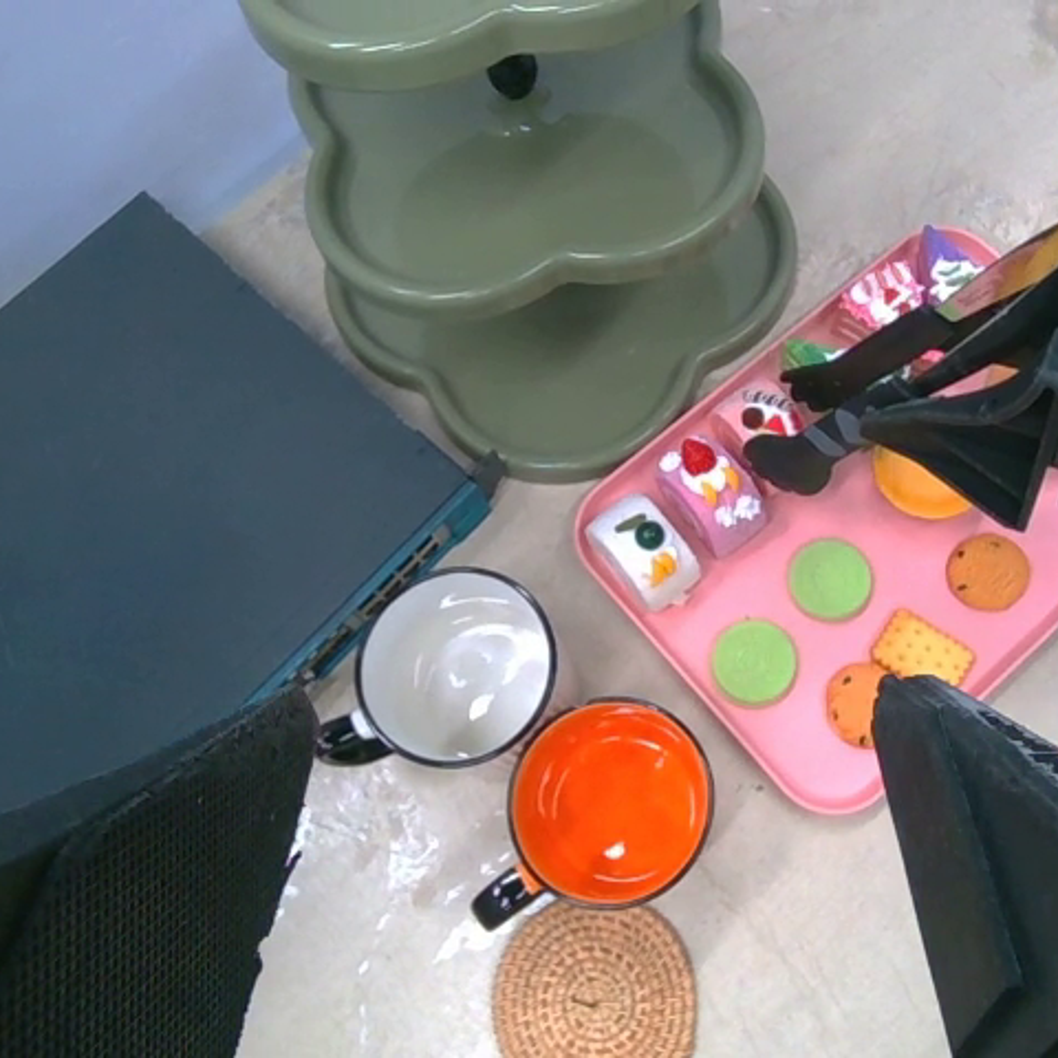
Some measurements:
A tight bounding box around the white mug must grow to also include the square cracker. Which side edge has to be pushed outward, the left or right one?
right
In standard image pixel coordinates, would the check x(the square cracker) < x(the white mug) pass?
no
